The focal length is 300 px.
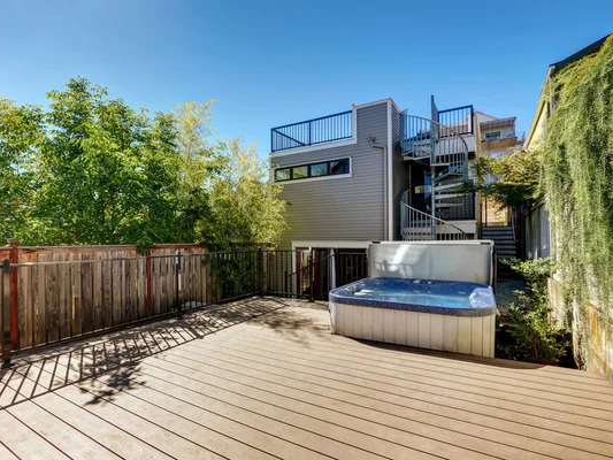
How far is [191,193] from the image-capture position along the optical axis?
650cm

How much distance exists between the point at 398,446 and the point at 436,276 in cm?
414

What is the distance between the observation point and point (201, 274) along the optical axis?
539 cm

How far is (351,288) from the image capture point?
15.3ft

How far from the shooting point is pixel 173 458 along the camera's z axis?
5.10 feet

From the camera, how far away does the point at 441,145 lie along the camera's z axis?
846 cm

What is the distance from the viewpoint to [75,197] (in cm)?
501

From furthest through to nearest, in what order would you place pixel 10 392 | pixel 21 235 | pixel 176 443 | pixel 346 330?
1. pixel 21 235
2. pixel 346 330
3. pixel 10 392
4. pixel 176 443

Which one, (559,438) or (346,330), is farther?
(346,330)

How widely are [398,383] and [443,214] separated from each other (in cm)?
798

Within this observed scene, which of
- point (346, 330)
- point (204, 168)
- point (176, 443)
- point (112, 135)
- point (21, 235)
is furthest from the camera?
point (204, 168)

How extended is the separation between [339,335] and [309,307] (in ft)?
4.85

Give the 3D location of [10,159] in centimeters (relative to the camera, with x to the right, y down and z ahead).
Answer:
(-494, -118, 492)

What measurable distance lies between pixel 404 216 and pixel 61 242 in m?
7.73

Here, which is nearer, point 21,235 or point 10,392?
point 10,392

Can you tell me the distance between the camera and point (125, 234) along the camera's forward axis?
17.9 feet

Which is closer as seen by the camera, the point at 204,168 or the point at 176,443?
the point at 176,443

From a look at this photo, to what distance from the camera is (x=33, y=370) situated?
2610 mm

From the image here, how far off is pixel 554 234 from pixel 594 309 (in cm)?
67

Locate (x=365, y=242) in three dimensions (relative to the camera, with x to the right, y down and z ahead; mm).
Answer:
(1574, 322, 8190)

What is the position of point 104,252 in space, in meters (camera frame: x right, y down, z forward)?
(-2.96, 0.33, 4.33)

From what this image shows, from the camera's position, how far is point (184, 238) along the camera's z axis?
21.3 ft

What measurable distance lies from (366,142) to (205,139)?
4.38 metres
